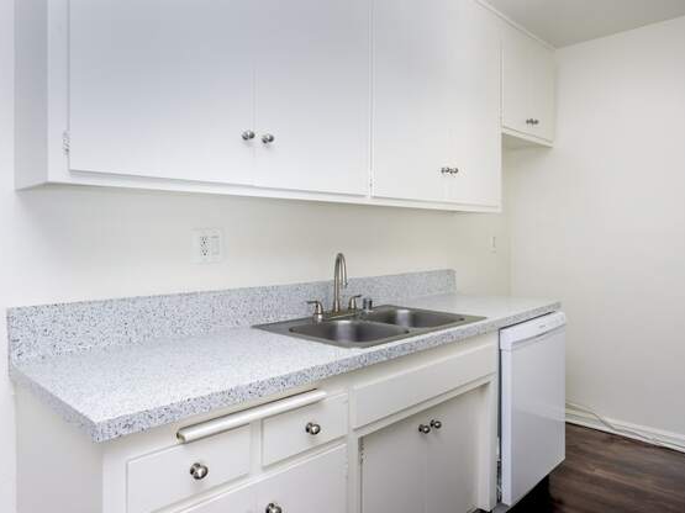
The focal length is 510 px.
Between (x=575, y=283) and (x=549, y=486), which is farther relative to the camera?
(x=575, y=283)

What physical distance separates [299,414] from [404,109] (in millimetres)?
1263

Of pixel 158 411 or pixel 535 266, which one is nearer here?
pixel 158 411

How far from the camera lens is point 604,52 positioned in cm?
302

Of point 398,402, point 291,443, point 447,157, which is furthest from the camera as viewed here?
point 447,157

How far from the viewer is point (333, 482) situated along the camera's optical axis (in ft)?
4.39

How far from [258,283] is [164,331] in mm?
403

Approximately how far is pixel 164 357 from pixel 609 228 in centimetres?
272

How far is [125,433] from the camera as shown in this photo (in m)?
0.94

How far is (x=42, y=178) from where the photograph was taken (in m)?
1.17

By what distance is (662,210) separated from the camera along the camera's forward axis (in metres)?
2.84

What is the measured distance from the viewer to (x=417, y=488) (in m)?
1.71

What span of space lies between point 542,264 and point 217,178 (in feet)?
8.52

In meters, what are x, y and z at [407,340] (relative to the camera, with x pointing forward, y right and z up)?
(1.57, 0.20, -0.26)

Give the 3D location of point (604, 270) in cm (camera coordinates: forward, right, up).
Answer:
(307, 161, -9)

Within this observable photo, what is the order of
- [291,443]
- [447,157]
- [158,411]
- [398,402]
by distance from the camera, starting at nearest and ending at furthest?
1. [158,411]
2. [291,443]
3. [398,402]
4. [447,157]

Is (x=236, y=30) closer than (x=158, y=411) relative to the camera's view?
No

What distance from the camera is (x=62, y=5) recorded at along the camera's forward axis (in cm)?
112

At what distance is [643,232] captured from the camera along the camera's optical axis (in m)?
2.91

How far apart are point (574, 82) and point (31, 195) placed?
3.03 meters

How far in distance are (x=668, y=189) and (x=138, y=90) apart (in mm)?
2817

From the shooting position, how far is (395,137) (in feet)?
6.39

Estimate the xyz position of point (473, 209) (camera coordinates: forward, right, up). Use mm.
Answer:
(2408, 627, 227)
